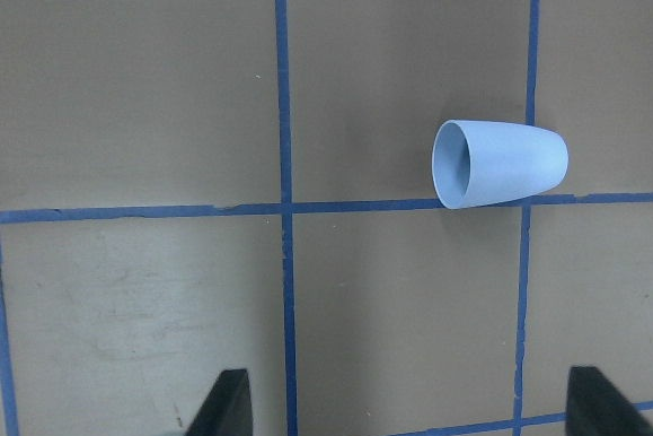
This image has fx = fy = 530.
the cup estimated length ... 12.0 centimeters
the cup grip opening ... 6.8 centimeters
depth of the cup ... 43.3 centimeters
